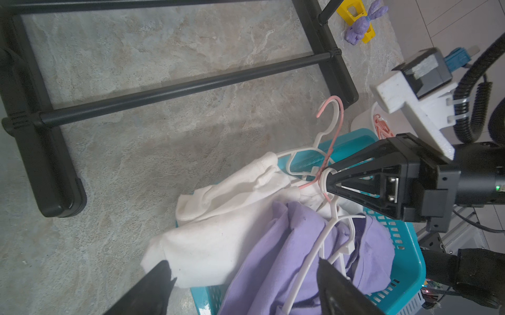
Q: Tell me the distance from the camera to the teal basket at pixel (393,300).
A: About 26.5 cm
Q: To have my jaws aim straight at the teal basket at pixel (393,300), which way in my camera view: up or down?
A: Down
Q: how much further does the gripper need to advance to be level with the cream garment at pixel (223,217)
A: About 7.2 cm
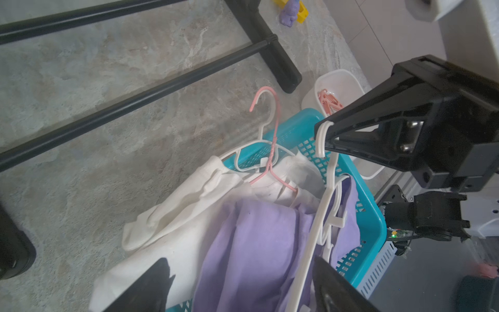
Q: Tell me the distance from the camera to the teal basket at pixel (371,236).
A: About 31.1 cm
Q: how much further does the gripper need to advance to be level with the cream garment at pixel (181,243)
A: About 5.7 cm
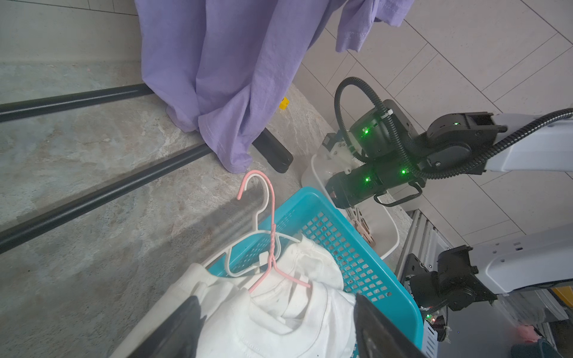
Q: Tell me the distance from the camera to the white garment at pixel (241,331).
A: About 17.4 cm
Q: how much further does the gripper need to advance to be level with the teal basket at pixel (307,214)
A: About 22.7 cm
